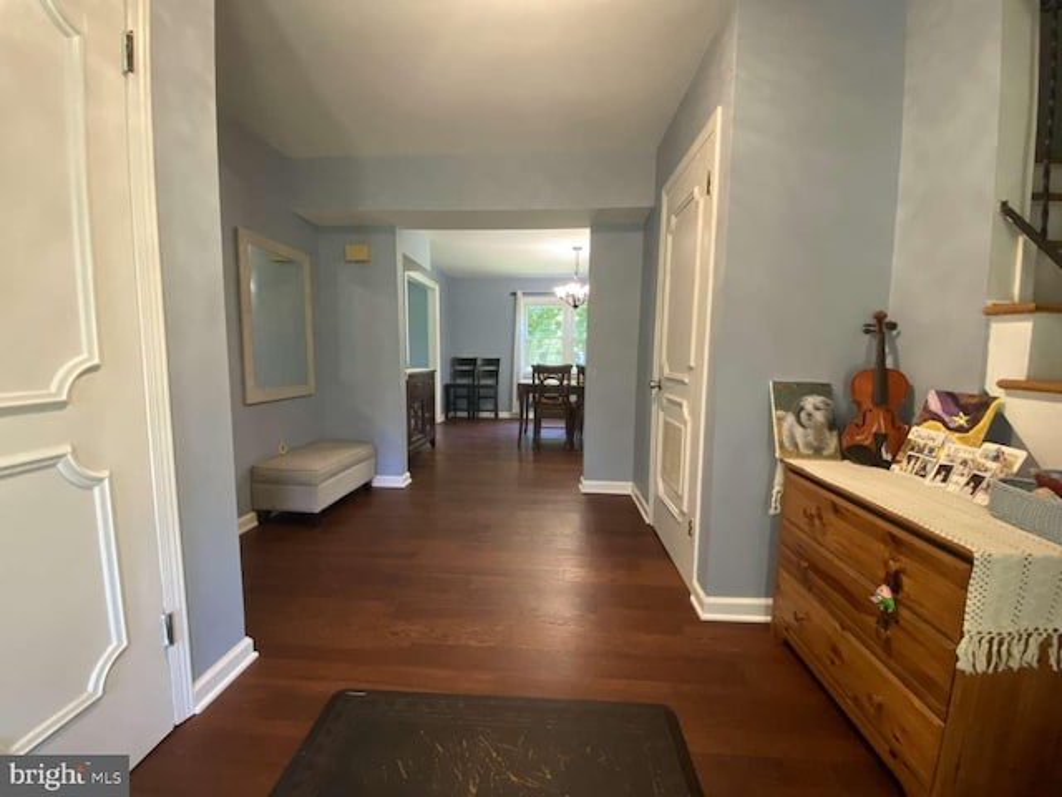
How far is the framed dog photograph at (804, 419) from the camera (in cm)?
157.7
